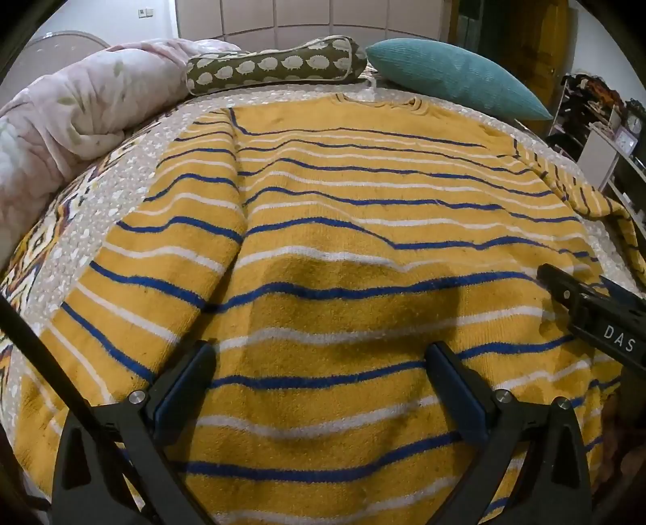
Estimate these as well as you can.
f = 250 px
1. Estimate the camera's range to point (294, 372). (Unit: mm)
approximately 90 mm
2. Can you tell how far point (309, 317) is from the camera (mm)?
approximately 103 mm
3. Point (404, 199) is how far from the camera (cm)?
approximately 16.1 cm
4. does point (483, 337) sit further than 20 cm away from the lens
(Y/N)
N
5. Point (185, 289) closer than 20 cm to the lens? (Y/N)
Y
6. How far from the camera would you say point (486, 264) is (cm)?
approximately 12.1 cm
